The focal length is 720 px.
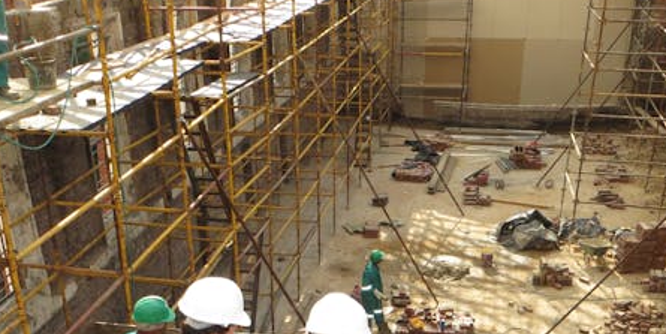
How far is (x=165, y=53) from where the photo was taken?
749cm

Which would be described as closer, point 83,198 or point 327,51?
point 83,198

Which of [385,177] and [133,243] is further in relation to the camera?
[385,177]

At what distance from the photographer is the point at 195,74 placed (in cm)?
1024

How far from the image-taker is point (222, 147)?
1200 cm

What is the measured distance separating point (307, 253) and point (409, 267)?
71.6 inches

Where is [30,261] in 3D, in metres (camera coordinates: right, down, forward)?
(-3.24, 1.01, 7.69)

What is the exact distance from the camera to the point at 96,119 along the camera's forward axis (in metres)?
6.20

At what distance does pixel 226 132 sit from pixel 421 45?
1263cm

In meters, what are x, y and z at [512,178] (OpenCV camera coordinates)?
(4.03, 0.27, 16.32)

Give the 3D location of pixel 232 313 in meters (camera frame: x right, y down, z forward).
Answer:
(-0.47, 0.69, 3.39)

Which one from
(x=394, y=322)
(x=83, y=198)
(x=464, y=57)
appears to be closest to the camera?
(x=83, y=198)

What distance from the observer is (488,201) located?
1492cm

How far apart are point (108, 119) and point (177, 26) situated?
17.2 ft

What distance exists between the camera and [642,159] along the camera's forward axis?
1688 cm

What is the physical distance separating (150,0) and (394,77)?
1137 cm

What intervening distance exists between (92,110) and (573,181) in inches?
476

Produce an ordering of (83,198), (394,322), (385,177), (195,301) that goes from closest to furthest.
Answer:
(195,301) < (83,198) < (394,322) < (385,177)

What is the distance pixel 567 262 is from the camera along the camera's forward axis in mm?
12285

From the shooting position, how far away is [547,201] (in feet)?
49.1

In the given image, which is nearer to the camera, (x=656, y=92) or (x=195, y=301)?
(x=195, y=301)

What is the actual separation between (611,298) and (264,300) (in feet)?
17.5

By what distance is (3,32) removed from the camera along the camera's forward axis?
20.6 feet
